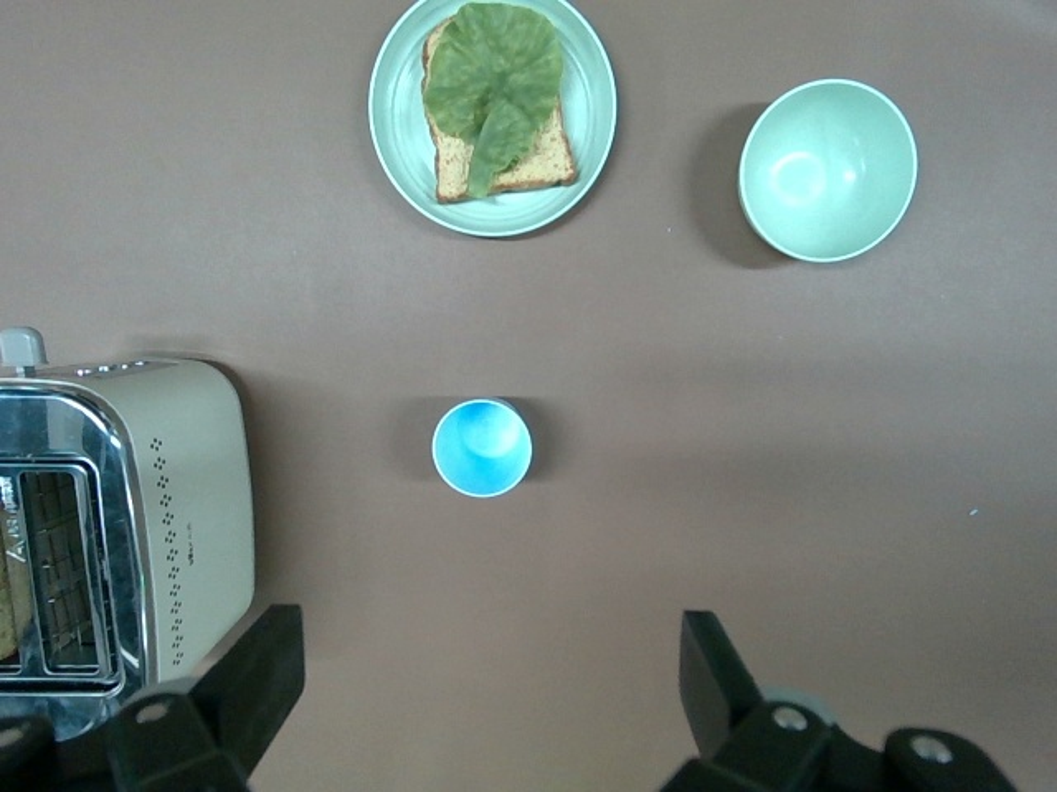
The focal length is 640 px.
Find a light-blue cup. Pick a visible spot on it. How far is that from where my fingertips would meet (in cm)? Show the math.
Where the fingertips would meet: at (493, 644), depth ≈ 16.4 cm
Light-blue cup: at (483, 441), depth ≈ 57.5 cm
Ahead = object depth − fingertip depth = 57.5 − 16.4 = 41.1 cm
Right of the fingertips ≈ -3.5 cm
Down from the fingertips ≈ -2.8 cm
Total distance = √(ahead² + right² + down²) = √(41.1² + (-3.5)² + (-2.8)²) = 41.3 cm
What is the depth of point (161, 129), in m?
0.54
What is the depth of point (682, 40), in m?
0.52
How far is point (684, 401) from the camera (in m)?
0.57
